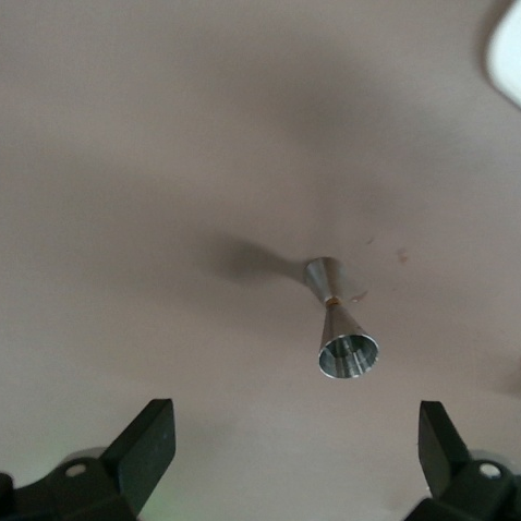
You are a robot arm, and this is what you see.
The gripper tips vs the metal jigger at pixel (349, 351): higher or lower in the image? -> Lower
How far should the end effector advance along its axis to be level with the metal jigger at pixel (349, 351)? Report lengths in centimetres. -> 17.1 centimeters
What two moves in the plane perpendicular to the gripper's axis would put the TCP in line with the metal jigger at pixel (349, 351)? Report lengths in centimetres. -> Right 3.1 centimeters; down 2.0 centimeters
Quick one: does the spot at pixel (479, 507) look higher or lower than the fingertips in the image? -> Lower
